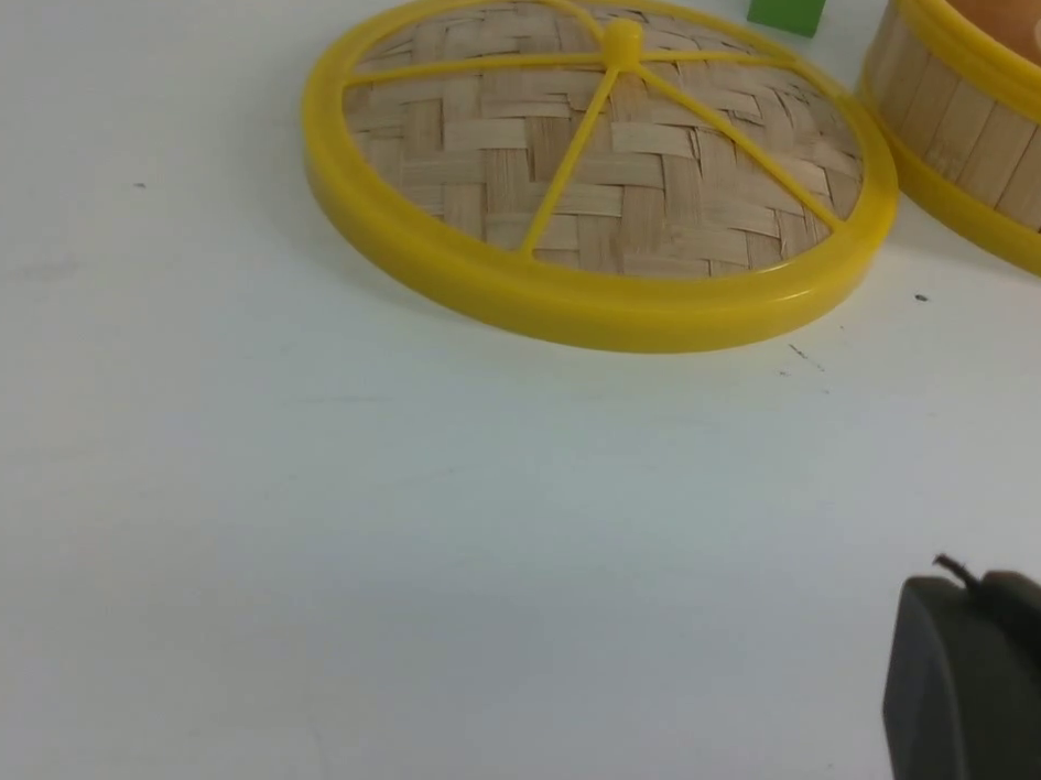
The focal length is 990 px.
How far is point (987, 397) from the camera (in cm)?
32.0
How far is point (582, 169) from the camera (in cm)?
32.7
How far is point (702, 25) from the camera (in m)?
0.417
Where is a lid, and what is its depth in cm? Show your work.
Pixel: (617, 163)
Endpoints: (307, 122), (892, 217)
Span in pixels = √((892 - 307)² + (217 - 122)²) = 593 px
Actual span ≈ 20.7 cm
Depth = focal length · actual span / span in pixels = 990 · 20.7 / 593 = 34.6 cm
